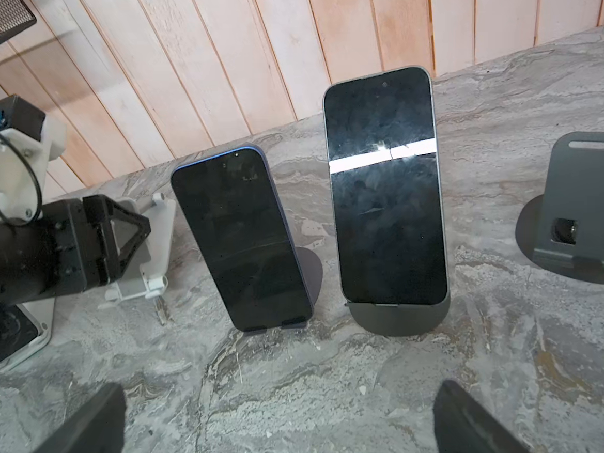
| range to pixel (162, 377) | 32 cm |
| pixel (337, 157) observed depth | 24 cm |
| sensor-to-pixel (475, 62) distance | 47 cm |
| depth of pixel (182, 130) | 55 cm |
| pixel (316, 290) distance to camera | 33 cm |
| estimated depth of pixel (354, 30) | 45 cm |
